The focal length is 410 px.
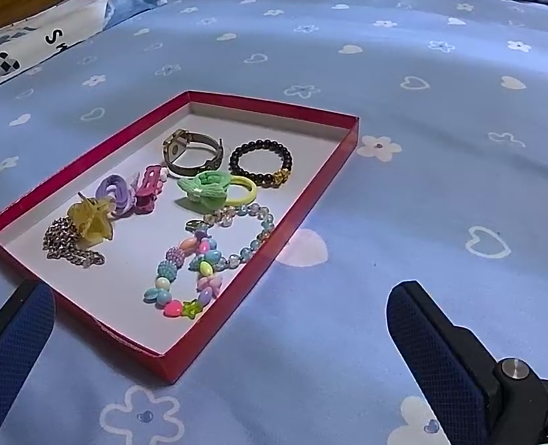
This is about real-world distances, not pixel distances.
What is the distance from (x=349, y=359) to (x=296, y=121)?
0.865 feet

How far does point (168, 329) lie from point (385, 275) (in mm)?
142

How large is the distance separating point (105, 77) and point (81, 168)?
342 millimetres

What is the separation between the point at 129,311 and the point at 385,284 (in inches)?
6.54

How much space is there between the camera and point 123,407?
198 millimetres

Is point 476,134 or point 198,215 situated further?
point 476,134

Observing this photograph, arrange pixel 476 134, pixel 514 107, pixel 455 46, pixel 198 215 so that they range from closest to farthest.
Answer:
1. pixel 198 215
2. pixel 476 134
3. pixel 514 107
4. pixel 455 46

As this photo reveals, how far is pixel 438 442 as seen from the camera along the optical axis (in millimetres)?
171

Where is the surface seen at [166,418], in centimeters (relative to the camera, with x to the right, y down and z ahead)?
(-5.3, 10.6, 19.4)

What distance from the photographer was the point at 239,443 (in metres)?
0.184

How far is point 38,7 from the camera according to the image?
102.8cm

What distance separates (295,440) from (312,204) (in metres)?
0.182

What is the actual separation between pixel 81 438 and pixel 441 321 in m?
0.191

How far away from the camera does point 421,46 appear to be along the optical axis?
55.7 centimetres

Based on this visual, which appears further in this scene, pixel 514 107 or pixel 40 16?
pixel 40 16

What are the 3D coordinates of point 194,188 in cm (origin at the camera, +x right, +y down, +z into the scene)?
(-6.4, -2.7, 32.3)

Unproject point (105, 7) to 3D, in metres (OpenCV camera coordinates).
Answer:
(-0.433, -0.559, 0.895)

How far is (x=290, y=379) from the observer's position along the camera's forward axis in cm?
21.2

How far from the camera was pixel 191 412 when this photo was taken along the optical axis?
0.198 metres

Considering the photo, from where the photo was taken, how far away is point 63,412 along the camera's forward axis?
193 mm

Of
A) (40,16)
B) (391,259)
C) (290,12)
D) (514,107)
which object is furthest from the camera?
(40,16)

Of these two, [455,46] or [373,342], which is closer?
[373,342]

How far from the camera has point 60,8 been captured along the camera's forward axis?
100.3 cm
